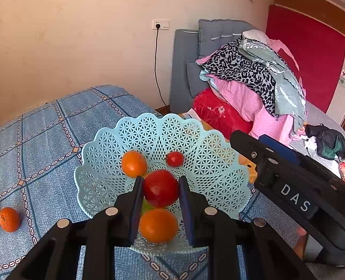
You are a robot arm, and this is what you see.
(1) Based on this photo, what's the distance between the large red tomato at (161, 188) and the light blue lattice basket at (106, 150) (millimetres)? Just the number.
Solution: 148
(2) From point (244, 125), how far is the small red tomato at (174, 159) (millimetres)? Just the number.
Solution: 1051
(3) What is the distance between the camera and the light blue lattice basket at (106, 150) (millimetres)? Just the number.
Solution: 225
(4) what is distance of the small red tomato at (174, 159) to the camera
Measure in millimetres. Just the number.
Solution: 246
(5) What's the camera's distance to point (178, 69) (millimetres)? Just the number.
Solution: 1404
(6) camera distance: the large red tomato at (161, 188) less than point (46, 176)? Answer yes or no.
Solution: yes
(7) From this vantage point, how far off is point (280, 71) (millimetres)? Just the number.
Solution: 893
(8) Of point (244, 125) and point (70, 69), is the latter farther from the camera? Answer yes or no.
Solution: no
